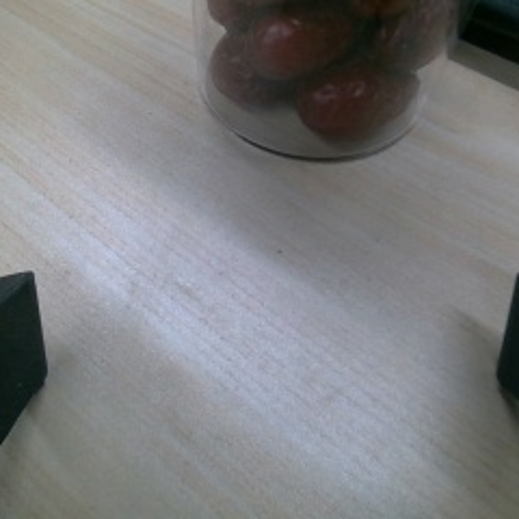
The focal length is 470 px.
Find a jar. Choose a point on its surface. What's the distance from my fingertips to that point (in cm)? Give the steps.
Where the fingertips would meet: at (265, 286), depth ≈ 11.2 cm
Jar: at (316, 68), depth ≈ 9.9 cm
Forward = object depth - fingertip depth = 9.9 - 11.2 = -1.3 cm
Right of the fingertips ≈ 1.0 cm
Down from the fingertips ≈ -4.7 cm
Straight-line distance = sqrt(forward^2 + right^2 + down^2) = sqrt((-1.3)^2 + 1.0^2 + (-4.7)^2) = 5.0 cm
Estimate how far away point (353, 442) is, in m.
0.091
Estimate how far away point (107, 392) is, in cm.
9.5
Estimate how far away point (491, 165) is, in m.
0.121
